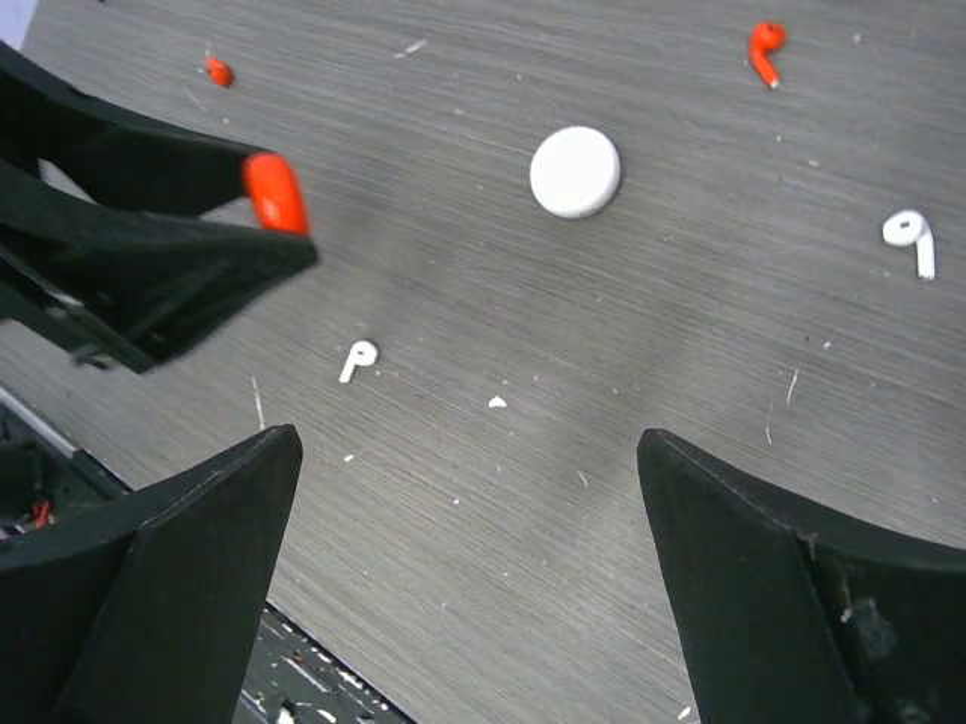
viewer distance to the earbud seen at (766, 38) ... 12 inches
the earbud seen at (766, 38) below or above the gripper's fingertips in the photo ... above
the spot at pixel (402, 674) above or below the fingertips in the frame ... below
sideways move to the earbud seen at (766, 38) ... right 6 inches
